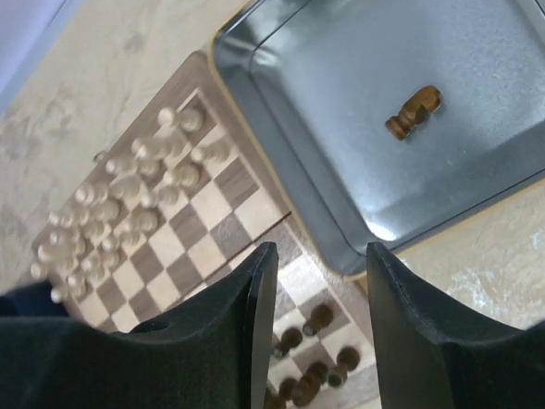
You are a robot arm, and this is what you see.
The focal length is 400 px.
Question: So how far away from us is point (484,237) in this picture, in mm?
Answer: Approximately 251mm.

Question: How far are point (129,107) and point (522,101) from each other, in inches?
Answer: Roughly 12.8in in a straight line.

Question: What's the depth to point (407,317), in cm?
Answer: Maybe 7.5cm.

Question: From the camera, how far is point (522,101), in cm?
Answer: That's 22.7cm.

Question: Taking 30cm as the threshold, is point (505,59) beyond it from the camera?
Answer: No

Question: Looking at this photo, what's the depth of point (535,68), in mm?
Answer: The depth is 221mm.

